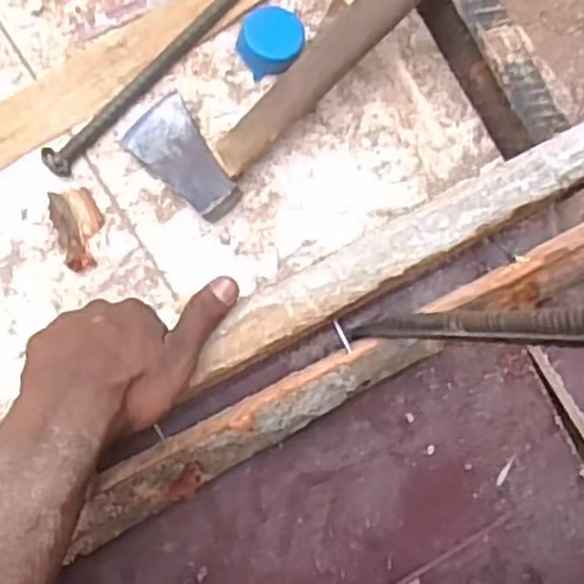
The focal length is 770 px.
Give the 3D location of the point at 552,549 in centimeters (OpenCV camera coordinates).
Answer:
(19.7, 19.6, 58.6)

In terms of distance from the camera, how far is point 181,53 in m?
0.682

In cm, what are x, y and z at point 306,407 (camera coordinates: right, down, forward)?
(0.9, 7.5, 49.7)

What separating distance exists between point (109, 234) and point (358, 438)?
0.270m

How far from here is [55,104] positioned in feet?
2.175

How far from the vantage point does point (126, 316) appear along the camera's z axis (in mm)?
460

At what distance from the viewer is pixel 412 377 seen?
1.849 feet

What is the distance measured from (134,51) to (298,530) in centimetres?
42.4

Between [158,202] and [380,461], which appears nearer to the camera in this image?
[380,461]

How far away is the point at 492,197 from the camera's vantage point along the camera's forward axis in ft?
1.744

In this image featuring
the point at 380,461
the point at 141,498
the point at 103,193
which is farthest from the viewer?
the point at 103,193

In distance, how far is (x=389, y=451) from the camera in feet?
1.841

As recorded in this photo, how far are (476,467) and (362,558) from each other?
10.9 cm

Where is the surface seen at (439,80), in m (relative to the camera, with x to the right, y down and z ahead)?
(0.131, -0.188, 0.701)

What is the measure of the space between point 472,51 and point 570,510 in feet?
1.227

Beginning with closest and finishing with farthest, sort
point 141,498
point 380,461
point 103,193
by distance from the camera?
point 141,498, point 380,461, point 103,193

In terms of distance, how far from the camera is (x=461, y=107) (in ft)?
2.284

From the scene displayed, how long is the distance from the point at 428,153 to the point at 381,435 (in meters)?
0.265

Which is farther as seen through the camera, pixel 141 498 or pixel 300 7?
pixel 300 7

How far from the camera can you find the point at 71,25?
674 millimetres

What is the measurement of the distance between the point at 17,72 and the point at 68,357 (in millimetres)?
354

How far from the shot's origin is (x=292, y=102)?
0.634 m
